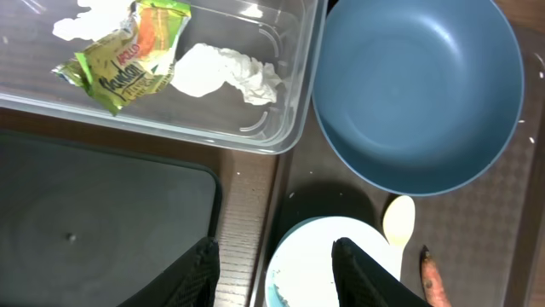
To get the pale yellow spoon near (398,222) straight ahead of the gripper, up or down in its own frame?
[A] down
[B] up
A
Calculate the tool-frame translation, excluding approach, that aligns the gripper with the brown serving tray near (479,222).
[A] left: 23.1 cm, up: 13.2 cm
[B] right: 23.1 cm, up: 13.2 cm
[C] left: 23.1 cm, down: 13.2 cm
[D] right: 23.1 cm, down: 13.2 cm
D
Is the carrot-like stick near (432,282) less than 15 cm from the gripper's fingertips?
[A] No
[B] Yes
A
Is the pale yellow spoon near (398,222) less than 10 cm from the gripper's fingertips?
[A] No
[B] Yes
A
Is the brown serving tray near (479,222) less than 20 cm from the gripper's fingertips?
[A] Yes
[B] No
B
